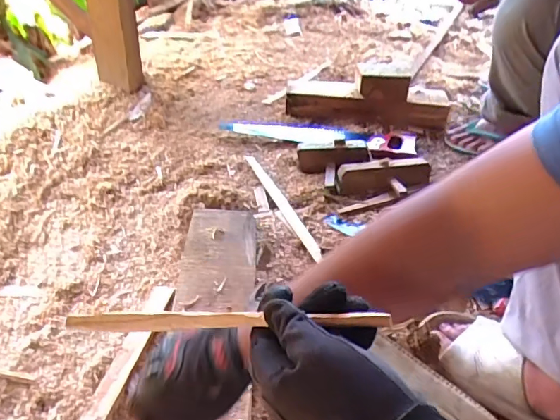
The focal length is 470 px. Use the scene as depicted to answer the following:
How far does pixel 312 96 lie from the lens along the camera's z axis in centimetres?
119.5

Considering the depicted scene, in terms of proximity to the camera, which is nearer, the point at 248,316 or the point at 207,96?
the point at 248,316

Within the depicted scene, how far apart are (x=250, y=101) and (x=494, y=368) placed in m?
0.91

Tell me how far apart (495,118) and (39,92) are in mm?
1172

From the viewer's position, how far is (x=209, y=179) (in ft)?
3.20

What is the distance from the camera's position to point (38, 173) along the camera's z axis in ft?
3.40

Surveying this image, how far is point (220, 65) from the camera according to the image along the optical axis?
1464 millimetres

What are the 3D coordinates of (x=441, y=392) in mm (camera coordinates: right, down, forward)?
(191, 216, 552)

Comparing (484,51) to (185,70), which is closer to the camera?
(185,70)

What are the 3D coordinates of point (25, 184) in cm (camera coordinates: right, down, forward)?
(-55.2, -5.6, 101.1)

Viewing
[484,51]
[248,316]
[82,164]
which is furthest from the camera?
[484,51]

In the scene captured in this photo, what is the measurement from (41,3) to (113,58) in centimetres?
70.6

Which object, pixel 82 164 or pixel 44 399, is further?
pixel 82 164

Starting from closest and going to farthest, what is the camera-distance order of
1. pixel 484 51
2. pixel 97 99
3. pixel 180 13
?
pixel 97 99 → pixel 484 51 → pixel 180 13

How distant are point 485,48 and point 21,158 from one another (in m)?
1.46

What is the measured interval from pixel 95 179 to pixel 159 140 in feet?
0.60

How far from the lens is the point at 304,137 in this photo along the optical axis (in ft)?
3.59

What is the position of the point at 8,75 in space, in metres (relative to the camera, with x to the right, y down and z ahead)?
(-0.819, -0.405, 1.408)

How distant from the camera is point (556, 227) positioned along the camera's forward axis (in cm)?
36.3

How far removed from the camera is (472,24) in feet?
5.83

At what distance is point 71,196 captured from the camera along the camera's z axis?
1006mm

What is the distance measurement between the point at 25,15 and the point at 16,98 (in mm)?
657

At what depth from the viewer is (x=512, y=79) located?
2.805ft
